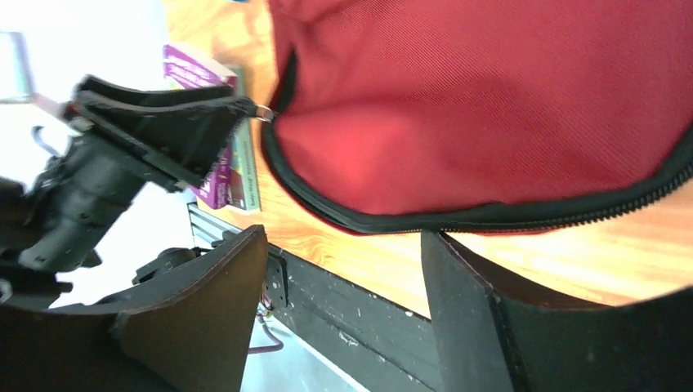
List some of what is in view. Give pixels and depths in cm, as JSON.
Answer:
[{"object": "black zipper", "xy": [490, 214], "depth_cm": 19.2}]

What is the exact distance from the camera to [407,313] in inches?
12.06

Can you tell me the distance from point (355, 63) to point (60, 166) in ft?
0.764

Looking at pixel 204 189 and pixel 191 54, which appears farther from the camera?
pixel 204 189

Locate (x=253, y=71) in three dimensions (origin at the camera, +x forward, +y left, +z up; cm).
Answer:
(42.4, 10.8, 14.9)

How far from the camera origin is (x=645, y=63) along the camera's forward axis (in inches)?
5.66

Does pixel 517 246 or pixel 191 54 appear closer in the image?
pixel 517 246

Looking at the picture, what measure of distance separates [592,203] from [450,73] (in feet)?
0.325

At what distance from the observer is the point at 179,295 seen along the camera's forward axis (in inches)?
3.05

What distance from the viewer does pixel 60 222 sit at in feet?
0.863

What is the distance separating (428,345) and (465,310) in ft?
0.746

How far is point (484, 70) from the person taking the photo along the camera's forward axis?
7.31 inches

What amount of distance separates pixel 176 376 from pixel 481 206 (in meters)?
0.172

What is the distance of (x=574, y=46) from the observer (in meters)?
0.156

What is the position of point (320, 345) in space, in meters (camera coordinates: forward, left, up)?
(0.431, 0.027, -0.186)

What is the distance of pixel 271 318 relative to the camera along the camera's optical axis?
529 mm

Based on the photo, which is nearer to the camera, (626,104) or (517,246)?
(626,104)

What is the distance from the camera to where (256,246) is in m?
0.132
